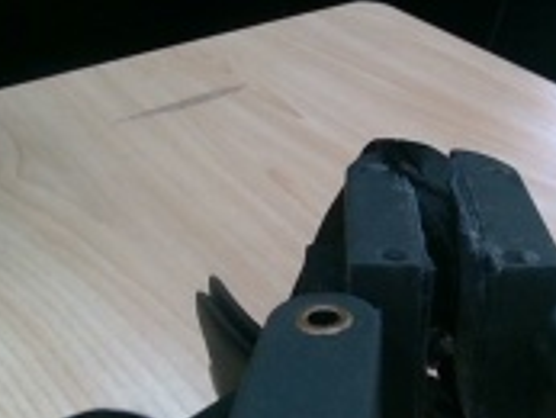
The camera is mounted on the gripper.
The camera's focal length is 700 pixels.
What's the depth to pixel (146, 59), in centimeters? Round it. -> 49cm
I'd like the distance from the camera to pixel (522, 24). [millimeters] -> 1320mm
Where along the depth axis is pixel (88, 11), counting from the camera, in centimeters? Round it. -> 113cm
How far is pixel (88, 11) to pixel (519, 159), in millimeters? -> 889mm
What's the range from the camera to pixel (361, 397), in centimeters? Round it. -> 6cm
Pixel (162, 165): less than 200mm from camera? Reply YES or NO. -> NO
